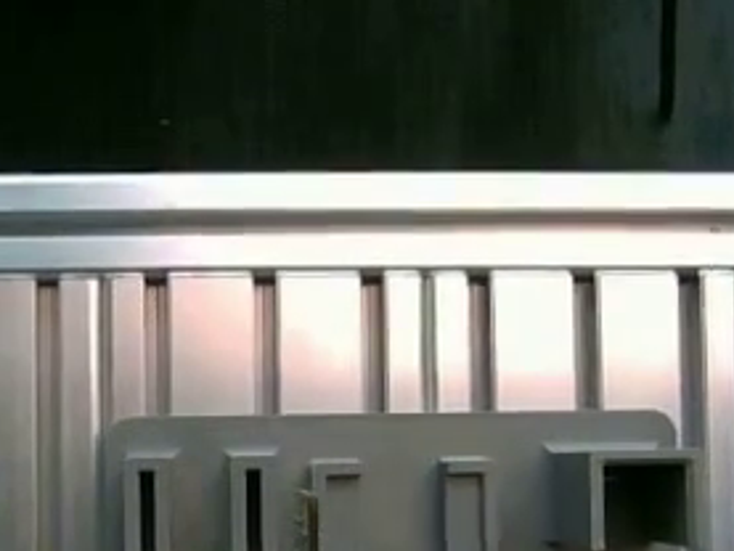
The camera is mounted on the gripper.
How far into the scene is the spot at pixel 96,14, counting from the camera (metres)? Use a full sentence.
In camera coordinates, the spot at pixel 96,14 has a depth of 1.23 m.
How far into the scene is the spot at pixel 133,72, counting from the camera (metres)? Use a full sentence.
In camera coordinates, the spot at pixel 133,72 has a depth of 1.23 m.
How far into the scene is the spot at pixel 374,427, counting from the camera (metres)? Use a full sentence.
In camera coordinates, the spot at pixel 374,427 has a depth of 0.38 m.
How far into the scene is the spot at pixel 86,131, counting from the camera (metres)? Use a full sentence.
In camera coordinates, the spot at pixel 86,131 has a depth of 1.21 m.
How far into the scene is the spot at pixel 499,549, counting from the camera (metres)? Use a full sentence.
In camera coordinates, the spot at pixel 499,549 has a depth of 0.38 m.
How far into the scene is the spot at pixel 682,141, counting from the camera (metres)? Use a full sentence.
In camera coordinates, the spot at pixel 682,141 has a depth of 1.32 m.
Please report the distance between the lens and the spot at pixel 200,549. [metres] Use a full sentence.
Along the camera's viewing axis, the spot at pixel 200,549 is 0.36 m out.
What is the Euclidean distance between the spot at pixel 499,549 and the spot at pixel 682,141 (metres)? Use a full sentence.
Measured point to point, the spot at pixel 499,549 and the spot at pixel 682,141 are 1.02 m apart.
